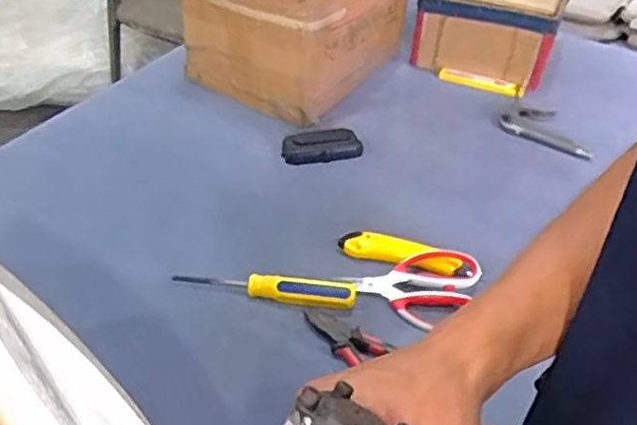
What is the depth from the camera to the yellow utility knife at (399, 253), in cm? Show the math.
Opposite edges: (338, 240), (462, 265)
Real size parallel to the image plane ≈ 14.6 cm
Apparent size = √((462 - 338)² + (265 - 240)²) = 126 px
Focal length ≈ 650 px
Distance = focal length · real size / apparent size = 650 · 14.6 / 126 = 75.3 cm
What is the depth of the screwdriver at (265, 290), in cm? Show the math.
Opposite edges: (172, 278), (357, 297)
Real size parallel to the image plane ≈ 20.0 cm
Apparent size = √((357 - 172)² + (297 - 278)²) = 186 px
Distance = focal length · real size / apparent size = 650 · 20.0 / 186 = 69.9 cm
